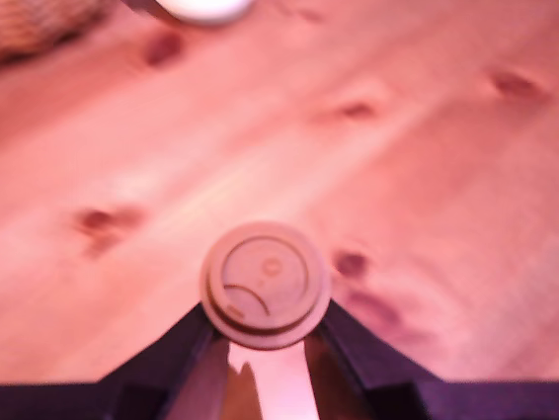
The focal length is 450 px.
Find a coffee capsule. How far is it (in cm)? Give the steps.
Position in the image: (266, 283)
Opposite edges: (220, 330), (308, 241)
Size in the image = √((308 − 220)² + (330 − 241)²) = 125 px
Real size ≈ 2.8 cm
Depth = focal length × real size / size in the image = 450 × 2.8 / 125 = 10.1 cm
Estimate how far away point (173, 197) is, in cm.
24.0
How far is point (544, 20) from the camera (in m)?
0.34
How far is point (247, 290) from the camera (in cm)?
9.8
